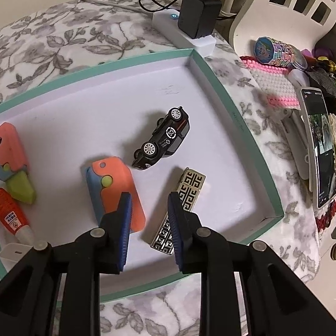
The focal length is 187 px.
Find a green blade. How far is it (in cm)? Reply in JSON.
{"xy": [21, 188], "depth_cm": 15.5}
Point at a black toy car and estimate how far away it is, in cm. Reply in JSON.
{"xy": [164, 138], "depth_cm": 16.2}
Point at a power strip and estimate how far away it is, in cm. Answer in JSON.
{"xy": [197, 44], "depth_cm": 22.7}
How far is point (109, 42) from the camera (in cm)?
25.4
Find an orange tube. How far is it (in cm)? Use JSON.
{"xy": [9, 214], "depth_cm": 13.8}
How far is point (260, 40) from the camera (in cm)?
25.8
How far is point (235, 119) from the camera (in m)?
0.189
